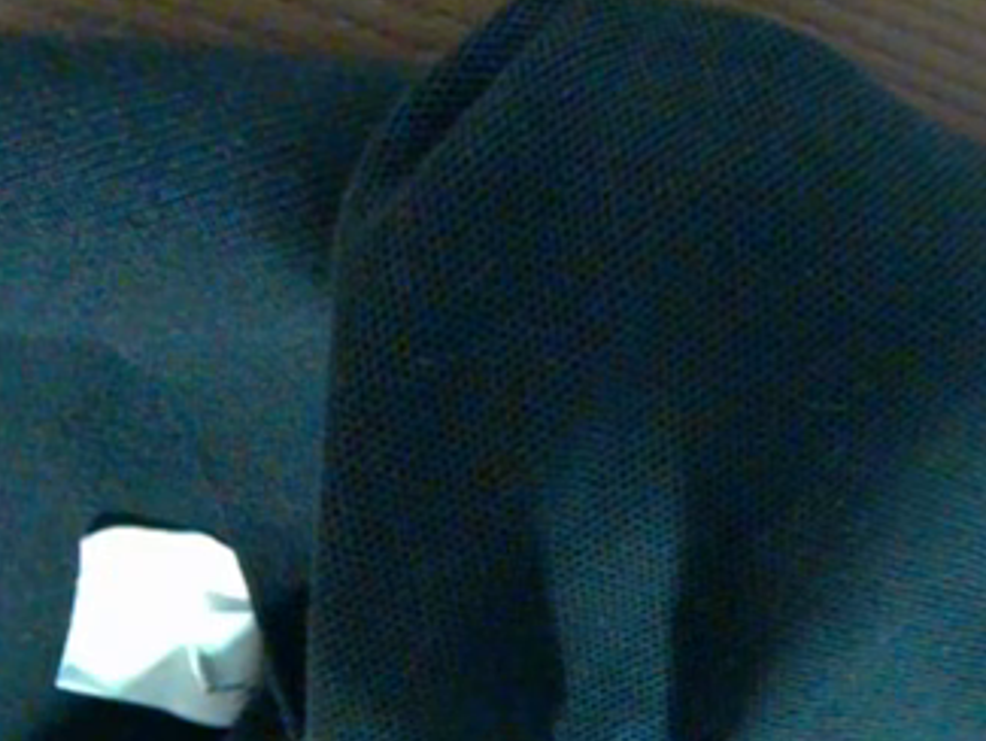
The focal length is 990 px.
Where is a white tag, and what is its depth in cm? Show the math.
Location: (156, 627)
Edges: (73, 607), (261, 640)
Size in the image = √((261 - 73)² + (640 - 607)²) = 191 px
Physical size ≈ 2.7 cm
Depth = focal length · physical size / size in the image = 990 · 2.7 / 191 = 14.0 cm
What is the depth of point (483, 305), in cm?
8.3
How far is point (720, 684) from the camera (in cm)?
9.7
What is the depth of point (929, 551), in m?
0.10
